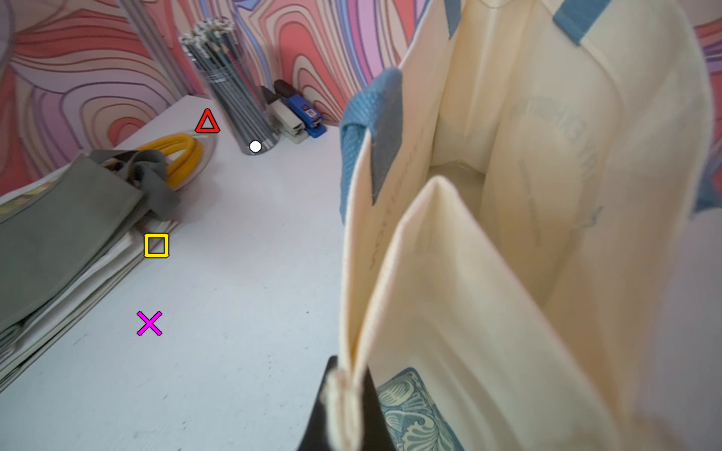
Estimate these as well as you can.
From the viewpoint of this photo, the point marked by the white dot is 19.3 inches away.
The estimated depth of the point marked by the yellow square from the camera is 16.0 inches.
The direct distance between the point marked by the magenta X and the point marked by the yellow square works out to 5.0 inches.
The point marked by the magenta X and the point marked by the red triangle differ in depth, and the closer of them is the point marked by the magenta X.
